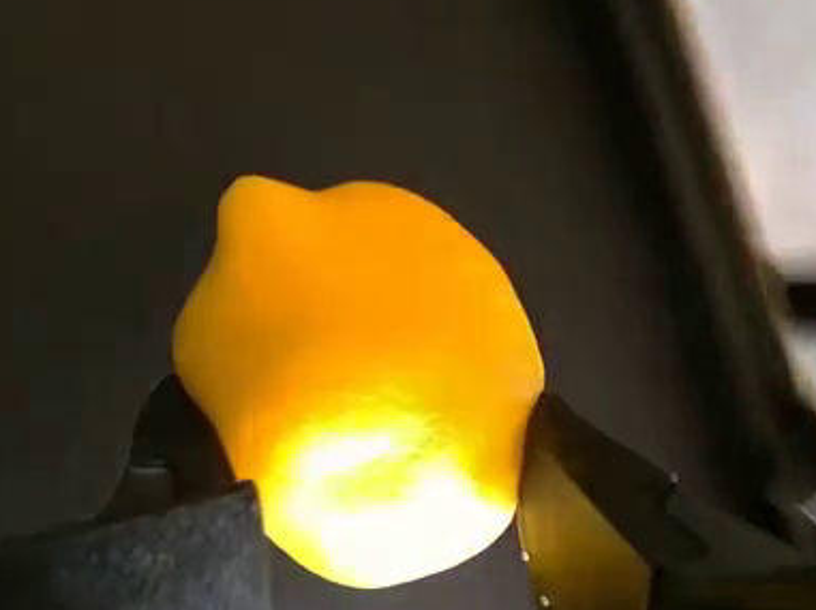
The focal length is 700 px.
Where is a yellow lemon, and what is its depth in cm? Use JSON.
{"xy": [358, 356], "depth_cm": 8.8}
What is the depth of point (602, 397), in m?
0.213
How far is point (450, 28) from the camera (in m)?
0.201
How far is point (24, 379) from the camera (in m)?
0.183
